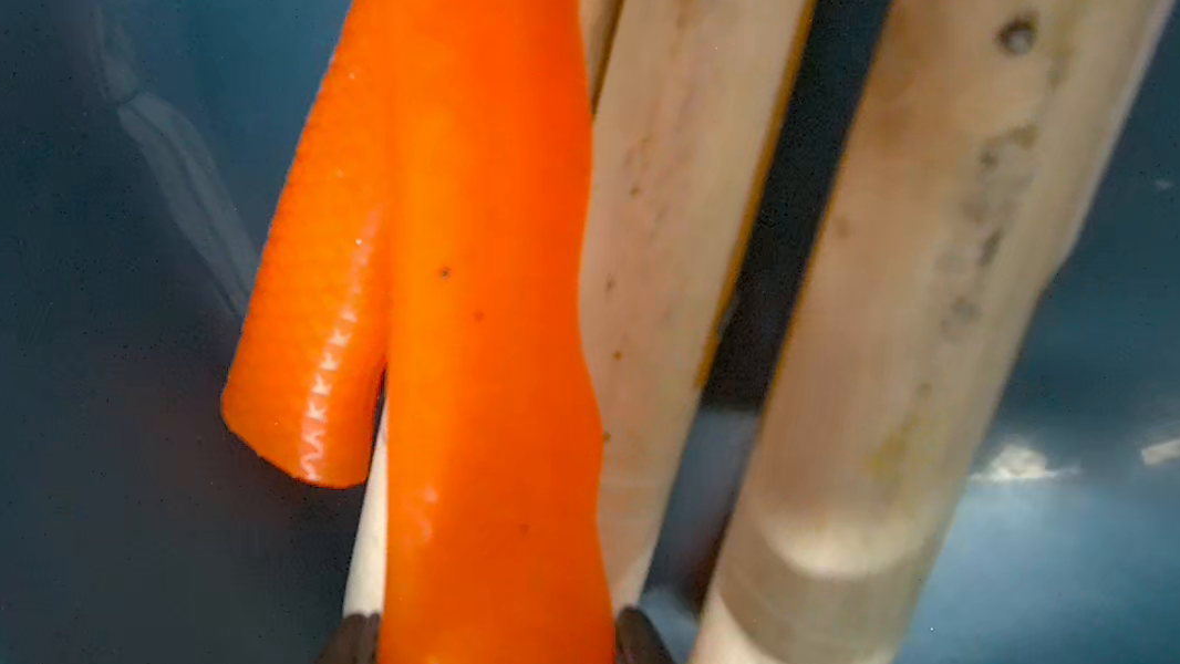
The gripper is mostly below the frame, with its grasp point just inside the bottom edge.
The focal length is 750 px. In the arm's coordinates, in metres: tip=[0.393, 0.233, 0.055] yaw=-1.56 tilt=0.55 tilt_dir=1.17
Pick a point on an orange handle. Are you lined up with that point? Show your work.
Orange handle: pixel (495, 623)
Going straight down, the gripper lands at: (499, 652)
Gap right in the picture ≈ 0.006 m
Gap up in the picture ≈ 0.016 m
Picture right, in the arm's axes = (cos(yaw), sin(yaw)) = (cos(-1.56), sin(-1.56)) = (0.011, -1.000)
Picture up, in the arm's axes = (-sin(yaw), cos(yaw)) = (1.000, 0.011)
Move = gap right · picture right + gap up · picture up = 0.006 · (0.011, -1.000) + 0.016 · (1.000, 0.011) = (0.016, -0.006) m
Goal = tip + move = (0.393, 0.233) + (0.016, -0.006) = (0.409, 0.227) m
Length of the move = √(0.016² + (-0.006)²) = 0.017 m
Lined up (within 0.02 m)? 0.017 < 0.02, so yes
